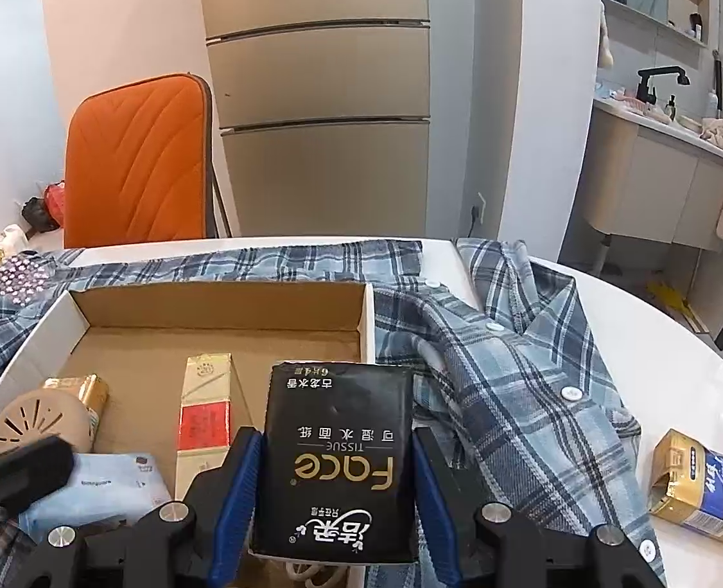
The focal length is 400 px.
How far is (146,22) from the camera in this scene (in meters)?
1.06

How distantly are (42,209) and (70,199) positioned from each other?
2517 millimetres

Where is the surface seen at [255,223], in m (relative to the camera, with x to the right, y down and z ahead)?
(-0.293, -0.200, 1.071)

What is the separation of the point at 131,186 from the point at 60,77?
4.718 feet

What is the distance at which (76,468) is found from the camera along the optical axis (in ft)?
0.43

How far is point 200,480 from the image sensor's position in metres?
0.08

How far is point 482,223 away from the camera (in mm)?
1311

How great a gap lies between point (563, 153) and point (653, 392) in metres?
0.97

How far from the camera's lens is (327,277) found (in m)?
0.32

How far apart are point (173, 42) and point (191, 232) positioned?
1246 mm

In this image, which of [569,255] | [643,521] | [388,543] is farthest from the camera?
[569,255]

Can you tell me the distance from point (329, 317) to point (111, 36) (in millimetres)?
1624

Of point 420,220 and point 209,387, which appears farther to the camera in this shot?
point 420,220

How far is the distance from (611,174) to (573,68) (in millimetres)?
363

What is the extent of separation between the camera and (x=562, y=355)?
24.1cm

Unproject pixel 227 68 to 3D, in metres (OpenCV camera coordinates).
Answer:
(-0.309, -0.554, 0.802)

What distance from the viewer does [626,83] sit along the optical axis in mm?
1155

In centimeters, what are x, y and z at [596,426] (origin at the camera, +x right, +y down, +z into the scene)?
(12.9, 6.8, 17.8)

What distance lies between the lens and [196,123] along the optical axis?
14.59 inches

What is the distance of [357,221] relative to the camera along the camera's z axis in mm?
1060

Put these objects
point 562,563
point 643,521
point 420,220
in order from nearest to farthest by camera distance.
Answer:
1. point 562,563
2. point 643,521
3. point 420,220

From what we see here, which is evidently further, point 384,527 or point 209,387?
point 209,387

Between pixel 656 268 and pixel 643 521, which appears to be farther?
pixel 656 268
